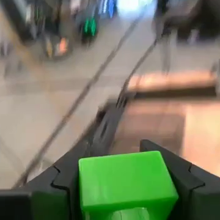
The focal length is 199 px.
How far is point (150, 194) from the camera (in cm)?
6.2
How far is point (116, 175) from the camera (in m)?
0.07
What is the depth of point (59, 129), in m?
2.20
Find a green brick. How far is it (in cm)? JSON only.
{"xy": [125, 184], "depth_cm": 6.5}
